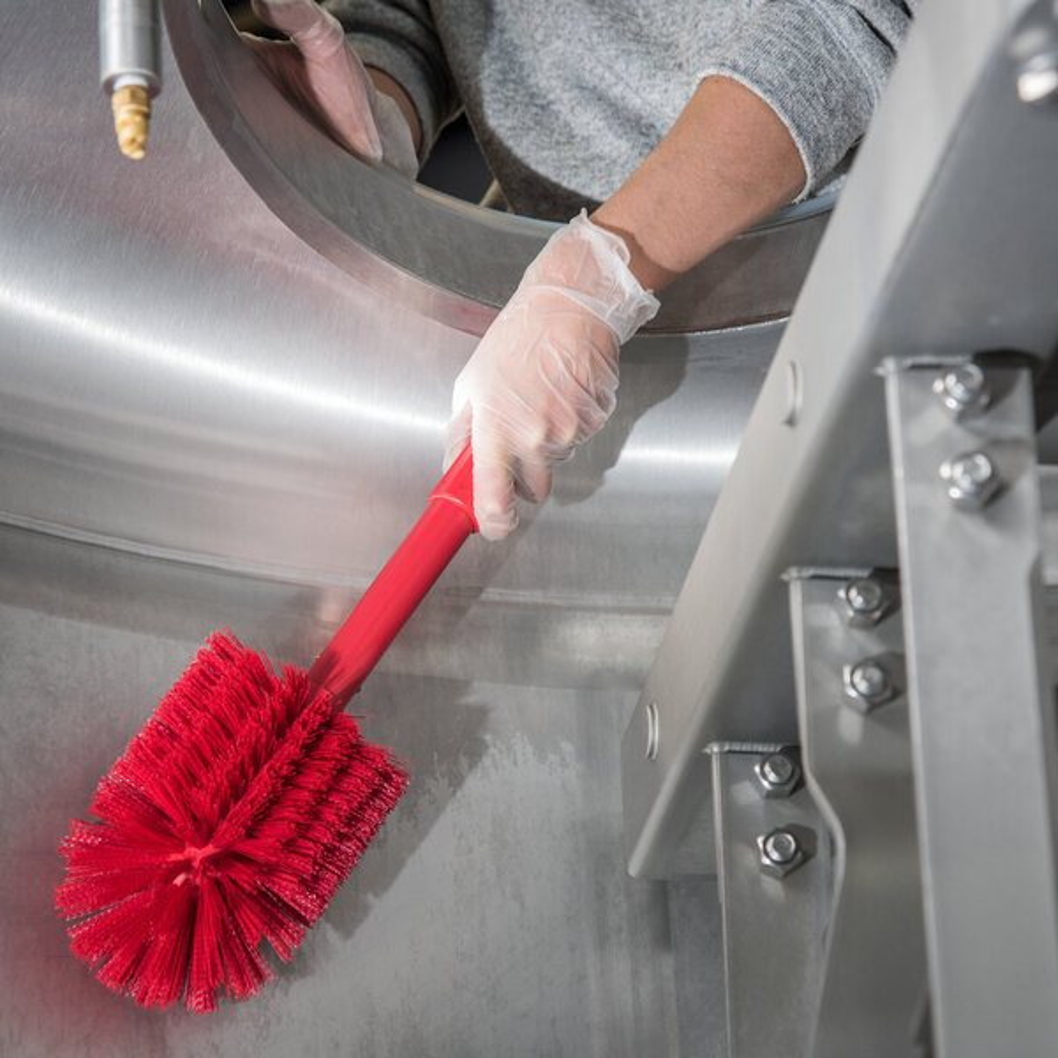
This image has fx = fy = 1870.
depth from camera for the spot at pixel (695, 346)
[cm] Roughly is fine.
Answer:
107 centimetres
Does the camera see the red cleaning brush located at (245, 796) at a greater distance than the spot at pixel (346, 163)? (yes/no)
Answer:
No
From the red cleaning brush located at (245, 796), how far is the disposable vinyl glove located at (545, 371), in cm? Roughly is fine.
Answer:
27 centimetres
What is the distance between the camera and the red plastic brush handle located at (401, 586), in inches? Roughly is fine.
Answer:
37 inches
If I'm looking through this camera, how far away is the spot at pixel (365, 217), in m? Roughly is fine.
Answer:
1.04 metres
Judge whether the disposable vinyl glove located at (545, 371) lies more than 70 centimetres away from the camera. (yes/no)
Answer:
Yes
